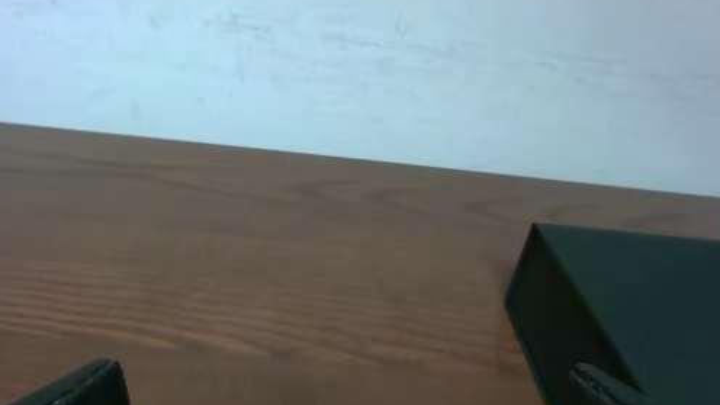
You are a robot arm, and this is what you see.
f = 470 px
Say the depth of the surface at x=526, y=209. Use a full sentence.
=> In camera coordinates, the surface at x=526, y=209 has a depth of 56.3 cm.
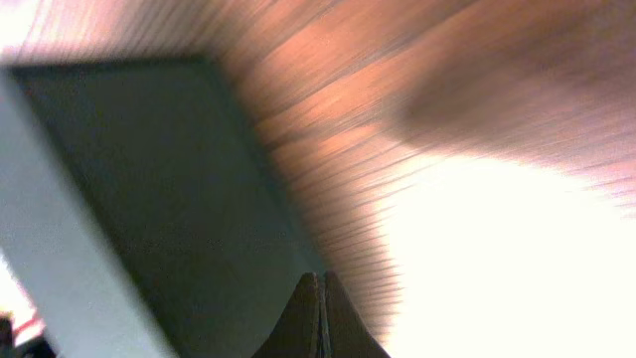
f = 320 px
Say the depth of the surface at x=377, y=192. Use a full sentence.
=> In camera coordinates, the surface at x=377, y=192 has a depth of 13.5 cm.
